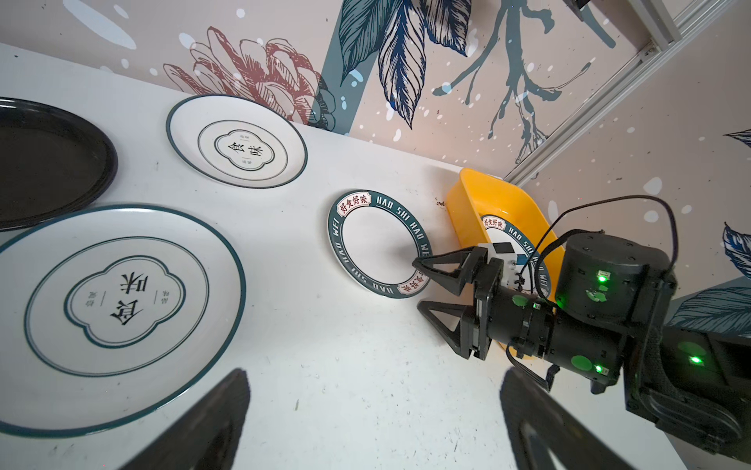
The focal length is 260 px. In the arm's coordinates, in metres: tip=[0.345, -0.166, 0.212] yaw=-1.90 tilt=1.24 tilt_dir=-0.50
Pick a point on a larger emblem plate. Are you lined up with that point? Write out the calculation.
Larger emblem plate: pixel (117, 313)
Where the gripper would land if it went straight down: (265, 441)
Error right in the image ≈ -0.141 m
Error up in the image ≈ 0.075 m
Image right, in the arm's axes = (cos(yaw), sin(yaw)) = (cos(-1.90), sin(-1.90)) = (-0.323, -0.946)
Image up, in the arm's axes = (-sin(yaw), cos(yaw)) = (0.946, -0.323)
Move = error right × image right + error up × image up = -0.141 × (-0.323, -0.946) + 0.075 × (0.946, -0.323) = (0.116, 0.109) m
Goal = tip + move = (0.345, -0.166) + (0.116, 0.109) = (0.461, -0.057) m
Distance to move = √(0.116² + 0.109²) = 0.159 m
Lined up (within 0.02 m)? 0.159 ≥ 0.02, so no
